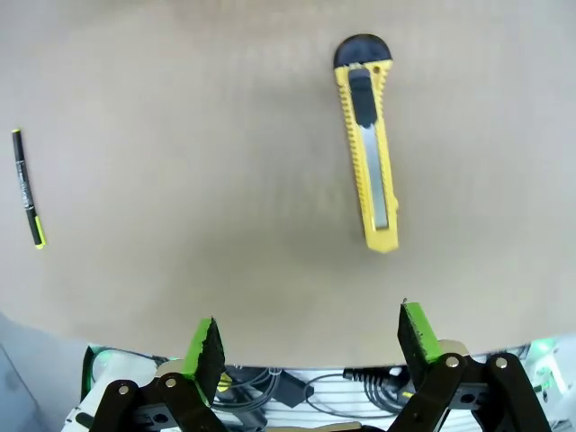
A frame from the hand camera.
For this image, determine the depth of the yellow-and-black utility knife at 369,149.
20 centimetres

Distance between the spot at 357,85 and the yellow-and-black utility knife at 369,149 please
4 centimetres

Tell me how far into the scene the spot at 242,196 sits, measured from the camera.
24 centimetres

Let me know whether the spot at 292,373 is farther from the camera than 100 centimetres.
no

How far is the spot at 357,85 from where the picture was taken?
19 centimetres

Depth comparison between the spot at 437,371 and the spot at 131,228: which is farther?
the spot at 131,228

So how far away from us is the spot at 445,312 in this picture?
24 centimetres

